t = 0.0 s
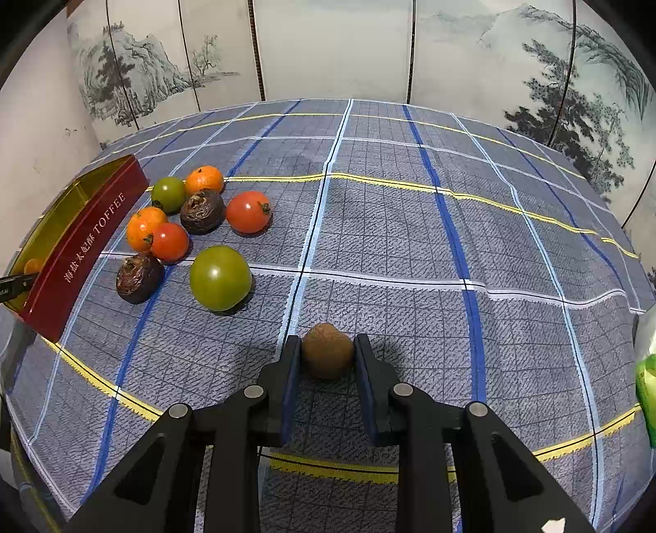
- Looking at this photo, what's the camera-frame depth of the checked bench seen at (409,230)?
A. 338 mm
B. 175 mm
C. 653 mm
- B. 175 mm
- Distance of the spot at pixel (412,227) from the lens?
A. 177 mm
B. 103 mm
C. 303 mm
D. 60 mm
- A. 177 mm
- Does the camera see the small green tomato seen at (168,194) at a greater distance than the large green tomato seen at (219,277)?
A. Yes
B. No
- A. Yes
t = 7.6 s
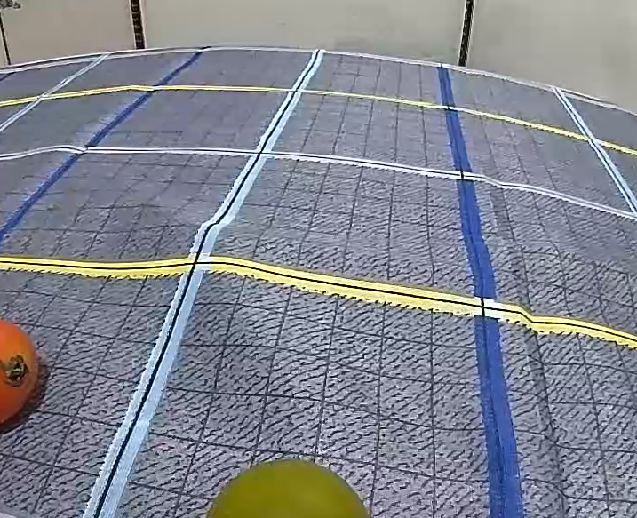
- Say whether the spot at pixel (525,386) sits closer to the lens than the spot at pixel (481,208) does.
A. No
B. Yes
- B. Yes
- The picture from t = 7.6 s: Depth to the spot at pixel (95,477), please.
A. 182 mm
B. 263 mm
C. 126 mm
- C. 126 mm
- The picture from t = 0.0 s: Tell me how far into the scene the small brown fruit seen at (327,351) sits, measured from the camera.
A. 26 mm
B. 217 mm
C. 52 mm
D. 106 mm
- D. 106 mm
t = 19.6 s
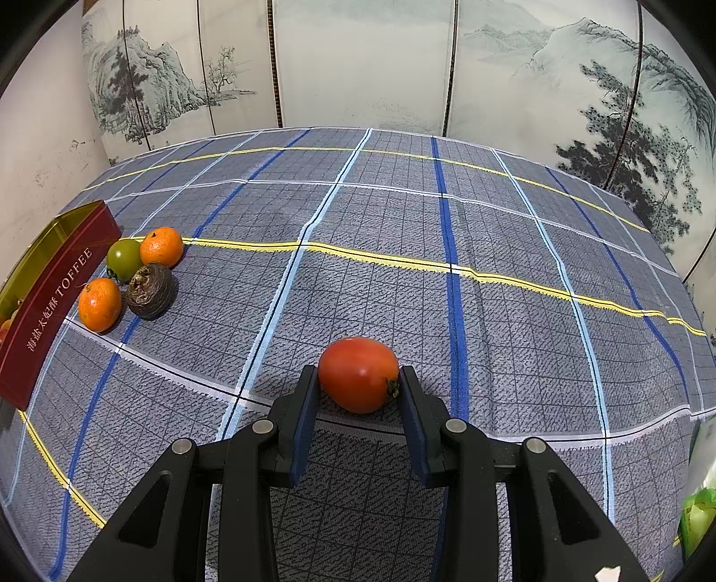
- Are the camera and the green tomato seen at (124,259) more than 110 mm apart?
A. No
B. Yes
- B. Yes
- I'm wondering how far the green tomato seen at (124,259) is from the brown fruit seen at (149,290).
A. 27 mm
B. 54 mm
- B. 54 mm
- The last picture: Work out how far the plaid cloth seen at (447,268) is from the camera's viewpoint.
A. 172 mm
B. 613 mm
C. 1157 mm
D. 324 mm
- A. 172 mm
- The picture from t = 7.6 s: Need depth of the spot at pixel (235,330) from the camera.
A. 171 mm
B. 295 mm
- A. 171 mm
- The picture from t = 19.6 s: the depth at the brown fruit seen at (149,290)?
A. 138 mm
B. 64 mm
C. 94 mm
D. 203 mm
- A. 138 mm
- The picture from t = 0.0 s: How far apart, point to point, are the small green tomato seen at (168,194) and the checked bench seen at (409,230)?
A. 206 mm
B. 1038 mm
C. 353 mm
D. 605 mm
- A. 206 mm
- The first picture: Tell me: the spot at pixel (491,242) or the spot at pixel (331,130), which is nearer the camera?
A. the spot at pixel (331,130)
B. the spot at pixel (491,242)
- B. the spot at pixel (491,242)
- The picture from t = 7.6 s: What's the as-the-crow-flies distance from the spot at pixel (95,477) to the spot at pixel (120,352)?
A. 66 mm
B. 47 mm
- B. 47 mm
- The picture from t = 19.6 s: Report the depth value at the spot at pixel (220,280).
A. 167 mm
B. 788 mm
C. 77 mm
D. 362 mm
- A. 167 mm
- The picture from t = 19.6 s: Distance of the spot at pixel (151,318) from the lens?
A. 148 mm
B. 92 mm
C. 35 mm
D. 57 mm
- A. 148 mm
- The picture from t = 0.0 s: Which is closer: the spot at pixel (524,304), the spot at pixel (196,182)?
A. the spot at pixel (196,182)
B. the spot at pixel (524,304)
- B. the spot at pixel (524,304)
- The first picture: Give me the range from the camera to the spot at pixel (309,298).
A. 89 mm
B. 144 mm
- B. 144 mm
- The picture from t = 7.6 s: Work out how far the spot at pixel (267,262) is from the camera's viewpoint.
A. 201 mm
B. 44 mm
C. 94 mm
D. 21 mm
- A. 201 mm
